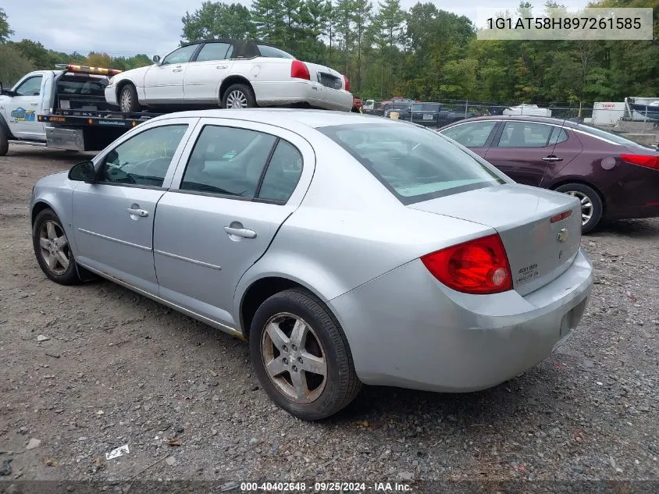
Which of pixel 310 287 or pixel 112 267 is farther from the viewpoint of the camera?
pixel 112 267

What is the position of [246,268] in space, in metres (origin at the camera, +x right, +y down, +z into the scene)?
(-0.45, 0.12, 2.82)

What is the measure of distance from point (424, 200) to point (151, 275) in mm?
1990

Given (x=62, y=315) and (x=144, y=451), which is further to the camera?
(x=62, y=315)

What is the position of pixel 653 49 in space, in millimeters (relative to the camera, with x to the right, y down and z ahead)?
(30476, -18602, 49382)

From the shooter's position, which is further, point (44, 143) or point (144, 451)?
point (44, 143)

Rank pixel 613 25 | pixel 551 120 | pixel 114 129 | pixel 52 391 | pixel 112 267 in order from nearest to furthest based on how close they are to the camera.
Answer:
pixel 52 391 → pixel 112 267 → pixel 551 120 → pixel 114 129 → pixel 613 25

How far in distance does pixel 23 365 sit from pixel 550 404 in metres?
3.15

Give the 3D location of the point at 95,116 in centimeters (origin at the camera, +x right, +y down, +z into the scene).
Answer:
(-444, -248, 996)

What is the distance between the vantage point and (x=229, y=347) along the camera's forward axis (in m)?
3.61

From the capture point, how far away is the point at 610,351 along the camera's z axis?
3586 millimetres

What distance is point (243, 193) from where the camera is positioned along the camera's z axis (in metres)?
3.00

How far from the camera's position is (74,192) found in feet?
13.8

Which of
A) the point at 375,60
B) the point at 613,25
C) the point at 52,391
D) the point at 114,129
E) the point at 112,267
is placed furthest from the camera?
the point at 375,60

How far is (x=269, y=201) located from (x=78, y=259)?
2298 millimetres

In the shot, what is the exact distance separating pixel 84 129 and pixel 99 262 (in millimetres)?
7679

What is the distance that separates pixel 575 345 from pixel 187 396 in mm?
2616

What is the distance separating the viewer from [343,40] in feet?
238

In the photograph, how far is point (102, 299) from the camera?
436 cm

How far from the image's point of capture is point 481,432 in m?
2.67

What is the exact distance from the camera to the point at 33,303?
420 centimetres

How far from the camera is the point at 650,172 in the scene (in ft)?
20.8

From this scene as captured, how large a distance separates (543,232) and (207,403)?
200 centimetres
